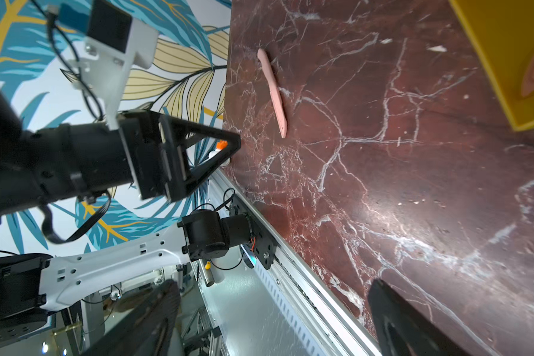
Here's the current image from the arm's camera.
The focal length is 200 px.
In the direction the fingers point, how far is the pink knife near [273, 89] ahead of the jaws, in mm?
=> The pink knife near [273, 89]: 323 millimetres.
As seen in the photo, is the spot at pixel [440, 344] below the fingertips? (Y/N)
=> Y.
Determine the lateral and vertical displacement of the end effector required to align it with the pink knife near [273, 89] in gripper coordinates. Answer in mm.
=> You'd move 1 millimetre right and 55 millimetres up.
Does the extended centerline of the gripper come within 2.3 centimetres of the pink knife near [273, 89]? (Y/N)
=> N.
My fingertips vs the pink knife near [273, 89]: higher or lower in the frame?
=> In the frame, the fingertips appear lower than the pink knife near [273, 89].
